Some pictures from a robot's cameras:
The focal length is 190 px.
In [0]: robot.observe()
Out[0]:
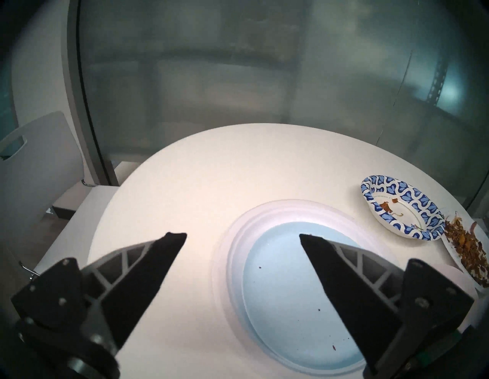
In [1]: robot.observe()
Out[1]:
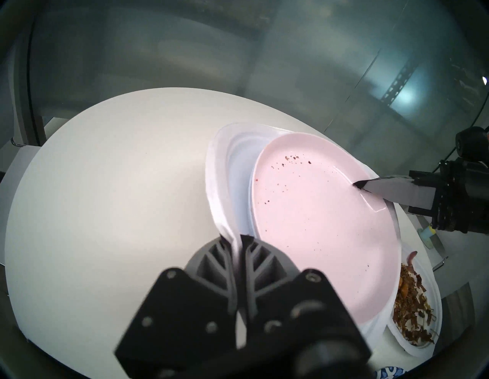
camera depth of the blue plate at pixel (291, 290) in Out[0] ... 208mm
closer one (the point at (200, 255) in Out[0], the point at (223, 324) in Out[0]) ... the point at (223, 324) in Out[0]
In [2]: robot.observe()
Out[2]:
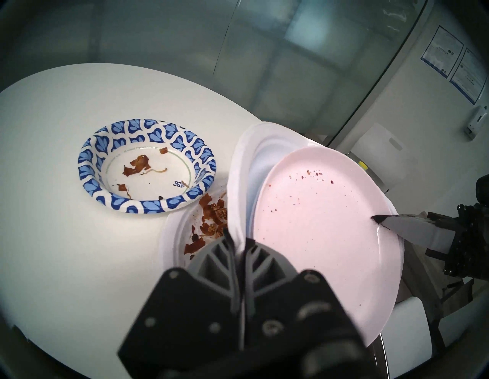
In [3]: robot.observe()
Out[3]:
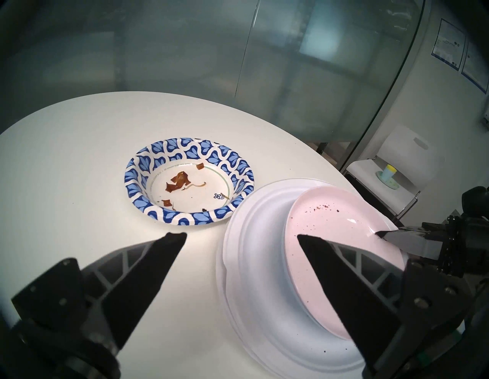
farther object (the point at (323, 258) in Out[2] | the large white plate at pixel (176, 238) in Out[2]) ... the large white plate at pixel (176, 238) in Out[2]
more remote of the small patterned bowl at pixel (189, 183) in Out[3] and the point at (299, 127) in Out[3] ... the point at (299, 127) in Out[3]
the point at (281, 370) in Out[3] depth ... 134mm
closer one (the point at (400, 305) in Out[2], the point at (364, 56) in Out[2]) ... the point at (400, 305) in Out[2]
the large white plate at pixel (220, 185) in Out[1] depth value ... 125mm
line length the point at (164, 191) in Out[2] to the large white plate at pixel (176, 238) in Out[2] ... 80mm
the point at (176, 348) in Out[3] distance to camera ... 145mm
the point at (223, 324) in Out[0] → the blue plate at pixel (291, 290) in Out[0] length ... 85mm
